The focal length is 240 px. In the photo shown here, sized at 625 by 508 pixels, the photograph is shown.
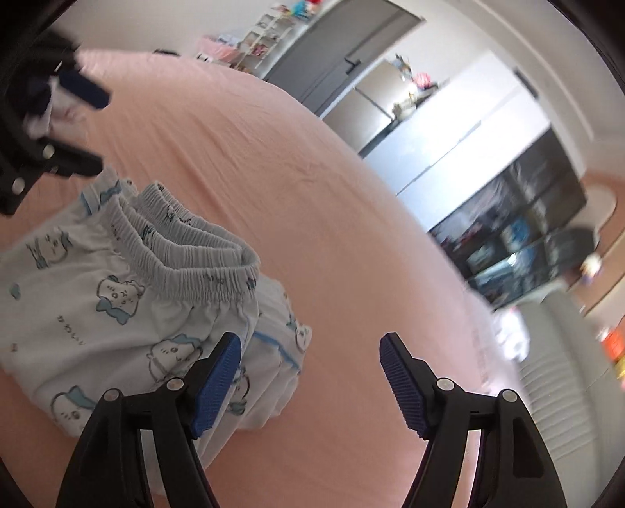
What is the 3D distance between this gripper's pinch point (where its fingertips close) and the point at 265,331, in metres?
0.035

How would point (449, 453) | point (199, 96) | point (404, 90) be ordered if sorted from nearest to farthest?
1. point (449, 453)
2. point (199, 96)
3. point (404, 90)

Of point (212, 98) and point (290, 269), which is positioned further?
point (212, 98)

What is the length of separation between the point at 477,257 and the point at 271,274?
1.872 m

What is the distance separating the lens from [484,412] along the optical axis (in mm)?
58

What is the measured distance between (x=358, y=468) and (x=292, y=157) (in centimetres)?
52.0

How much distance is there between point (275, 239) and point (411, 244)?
51.5cm

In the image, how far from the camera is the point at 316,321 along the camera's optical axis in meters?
0.247

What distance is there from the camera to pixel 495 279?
5.023ft

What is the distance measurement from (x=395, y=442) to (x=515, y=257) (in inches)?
75.59

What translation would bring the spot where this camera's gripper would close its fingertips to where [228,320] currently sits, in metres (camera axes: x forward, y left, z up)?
(0.008, 0.051, 0.009)

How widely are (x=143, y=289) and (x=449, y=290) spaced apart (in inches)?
32.11

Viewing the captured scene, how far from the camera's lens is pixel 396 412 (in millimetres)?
241

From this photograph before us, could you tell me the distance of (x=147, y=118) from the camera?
23.9cm

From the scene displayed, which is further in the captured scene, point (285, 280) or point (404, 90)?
point (404, 90)

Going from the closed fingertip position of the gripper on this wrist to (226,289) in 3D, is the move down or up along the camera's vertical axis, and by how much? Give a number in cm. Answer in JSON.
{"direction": "up", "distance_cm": 2.7}

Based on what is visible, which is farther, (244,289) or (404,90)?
(404,90)

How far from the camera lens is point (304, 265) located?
285 mm

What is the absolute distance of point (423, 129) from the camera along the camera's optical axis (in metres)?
1.323

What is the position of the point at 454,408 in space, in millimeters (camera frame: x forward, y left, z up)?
(60, -46, -44)

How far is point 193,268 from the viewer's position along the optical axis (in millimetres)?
132

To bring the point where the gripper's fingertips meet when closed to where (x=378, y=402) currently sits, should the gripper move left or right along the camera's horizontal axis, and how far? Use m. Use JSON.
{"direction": "right", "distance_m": 0.072}

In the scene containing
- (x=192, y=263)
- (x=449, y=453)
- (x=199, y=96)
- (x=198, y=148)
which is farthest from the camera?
(x=199, y=96)

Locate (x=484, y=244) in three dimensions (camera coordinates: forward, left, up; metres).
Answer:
(1.494, -1.311, 0.224)

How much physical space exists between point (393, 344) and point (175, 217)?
16.3 centimetres

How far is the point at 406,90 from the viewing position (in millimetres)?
1284

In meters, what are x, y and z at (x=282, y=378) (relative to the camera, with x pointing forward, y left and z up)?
(0.151, 0.020, -0.070)
